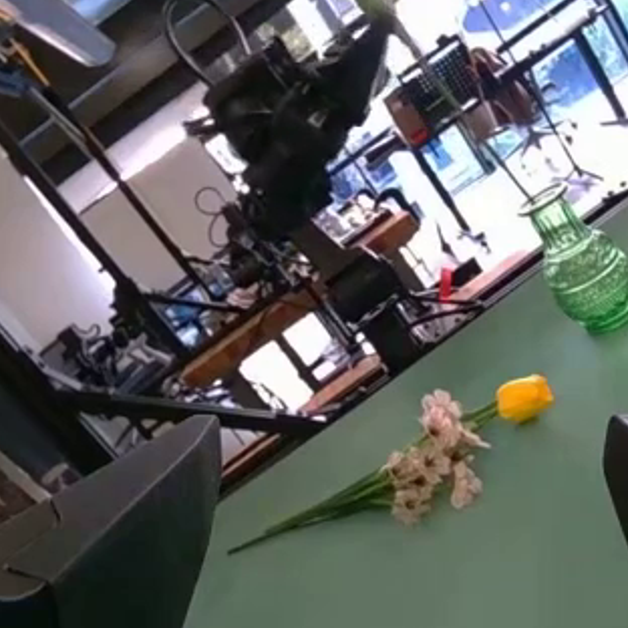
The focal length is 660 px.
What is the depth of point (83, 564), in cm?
6.4
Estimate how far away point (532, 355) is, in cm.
63.9
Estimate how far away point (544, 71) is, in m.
4.110
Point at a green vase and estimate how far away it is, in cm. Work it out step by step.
Pixel: (592, 282)
Edge pixels: (547, 189), (615, 326)
Size in the image = sqrt((615 - 547)**2 + (326 - 189)**2) = 153 px
True size ~ 13.5 cm
Depth = focal length * true size / size in the image = 660 * 13.5 / 153 = 58.2 cm
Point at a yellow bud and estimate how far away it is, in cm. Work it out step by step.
Pixel: (524, 397)
Edge pixels: (498, 407), (550, 390)
Size in the image = sqrt((550 - 498)**2 + (407 - 390)**2) = 55 px
True size ~ 4.4 cm
Depth = focal length * true size / size in the image = 660 * 4.4 / 55 = 52.8 cm
